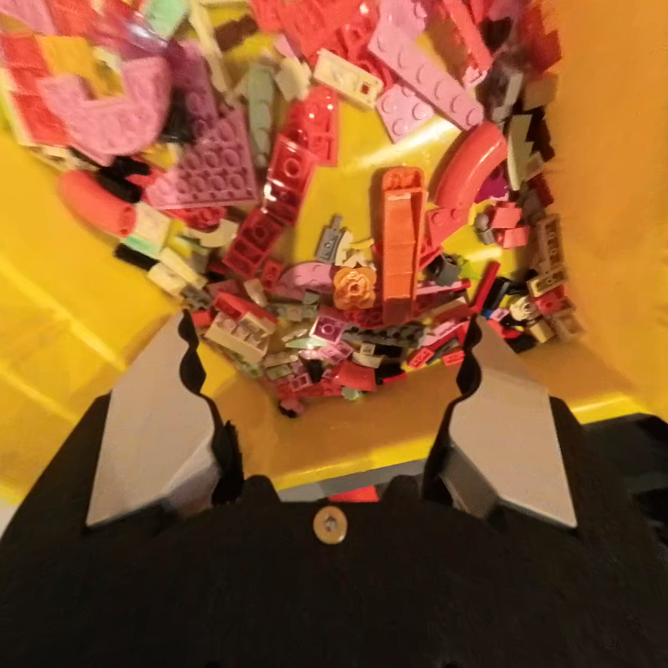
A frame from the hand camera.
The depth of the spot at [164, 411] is 76mm.
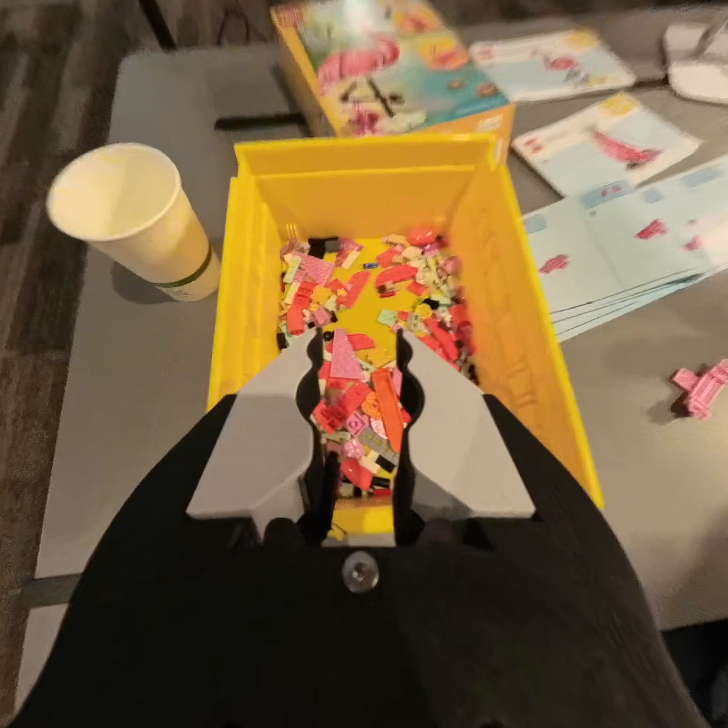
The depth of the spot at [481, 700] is 38mm.
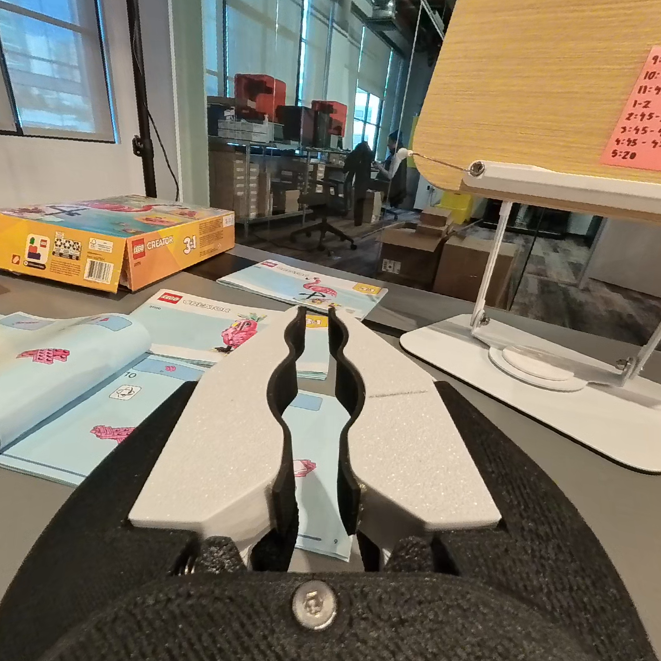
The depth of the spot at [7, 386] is 207mm.
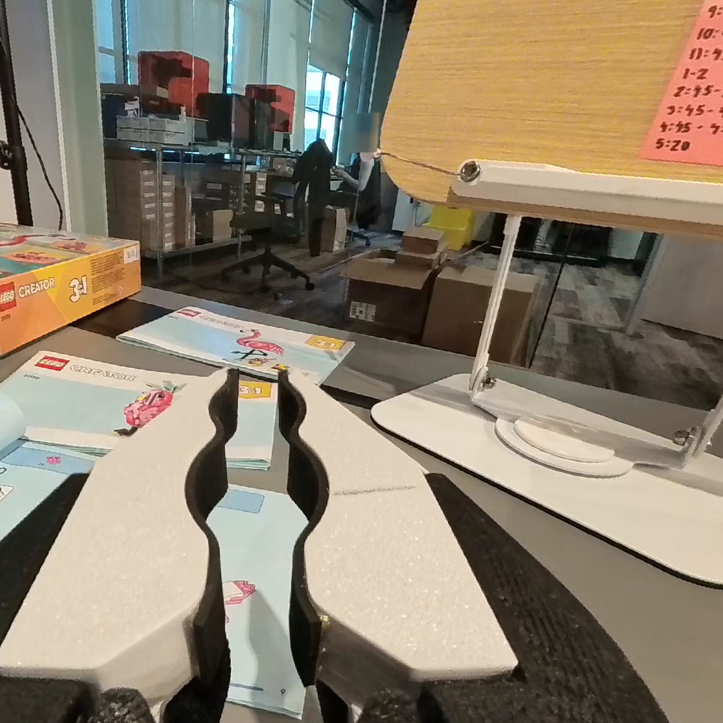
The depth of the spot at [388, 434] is 372mm.
